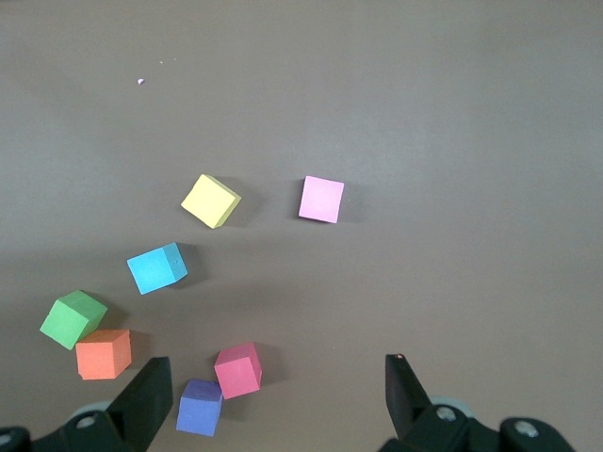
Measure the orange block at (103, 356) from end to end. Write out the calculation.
Physical size ≈ 8.1 cm
Edge pixels: (102, 329), (104, 378)
Size in pixels = √((104 − 102)² + (378 − 329)²) = 49 px
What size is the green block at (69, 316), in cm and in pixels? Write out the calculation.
Physical size ≈ 7.2 cm
Edge pixels: (52, 305), (92, 331)
Size in pixels = √((92 − 52)² + (331 − 305)²) = 48 px
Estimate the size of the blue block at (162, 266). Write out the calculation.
Physical size ≈ 7.7 cm
Edge pixels: (134, 277), (182, 259)
Size in pixels = √((182 − 134)² + (277 − 259)²) = 51 px
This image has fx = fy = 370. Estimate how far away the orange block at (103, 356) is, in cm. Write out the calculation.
Distance from the camera = focal length × physical size / size in pixels = 370 × 8.1 / 49 = 61.2 cm
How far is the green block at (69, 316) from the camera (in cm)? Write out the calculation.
Distance from the camera = focal length × physical size / size in pixels = 370 × 7.2 / 48 = 55.5 cm
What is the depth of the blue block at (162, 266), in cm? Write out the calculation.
Distance from the camera = focal length × physical size / size in pixels = 370 × 7.7 / 51 = 55.9 cm
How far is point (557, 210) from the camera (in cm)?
61.2
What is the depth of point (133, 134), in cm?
60.1
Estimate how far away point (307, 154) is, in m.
0.605
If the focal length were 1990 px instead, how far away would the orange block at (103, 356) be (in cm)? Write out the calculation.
Distance from the camera = focal length × physical size / size in pixels = 1990 × 8.1 / 49 = 329.0 cm
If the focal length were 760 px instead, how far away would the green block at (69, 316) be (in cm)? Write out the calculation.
Distance from the camera = focal length × physical size / size in pixels = 760 × 7.2 / 48 = 114.0 cm
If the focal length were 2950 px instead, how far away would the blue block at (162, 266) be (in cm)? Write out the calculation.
Distance from the camera = focal length × physical size / size in pixels = 2950 × 7.7 / 51 = 445.4 cm
